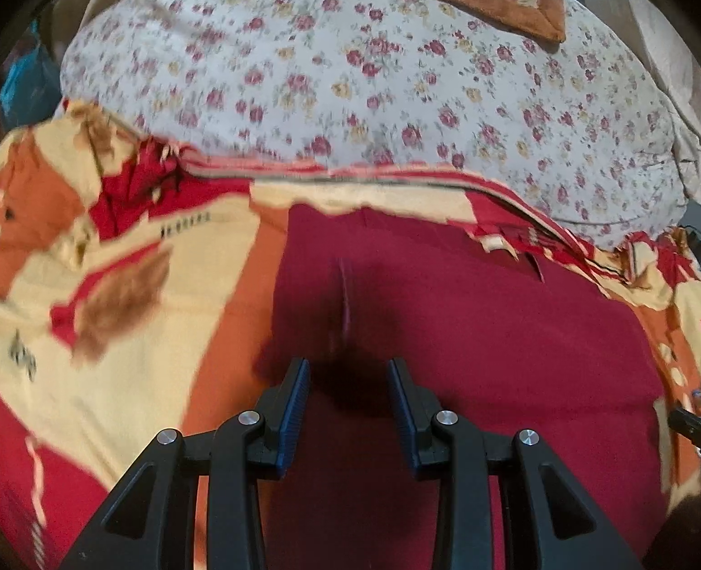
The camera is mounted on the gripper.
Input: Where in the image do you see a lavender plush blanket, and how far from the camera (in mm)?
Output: I can't find the lavender plush blanket in this picture.
Input: Distance of the spot at pixel x=288, y=118 relative to the blanket at x=137, y=270? A rough figure will do.
Output: 242 millimeters
Input: What's the as-the-crow-flies distance from the red cloth at x=463, y=315 to the spot at pixel x=542, y=272? A rough figure will do.
Output: 173 millimeters
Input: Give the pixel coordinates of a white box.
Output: I can't see the white box here.
